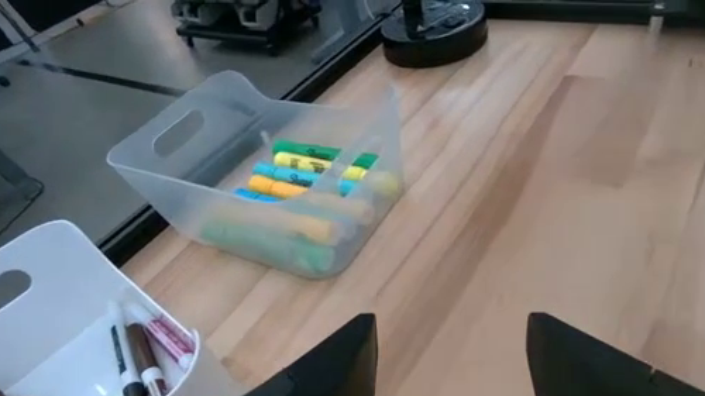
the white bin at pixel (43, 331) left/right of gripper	Left
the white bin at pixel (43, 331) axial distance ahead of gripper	18.0 cm
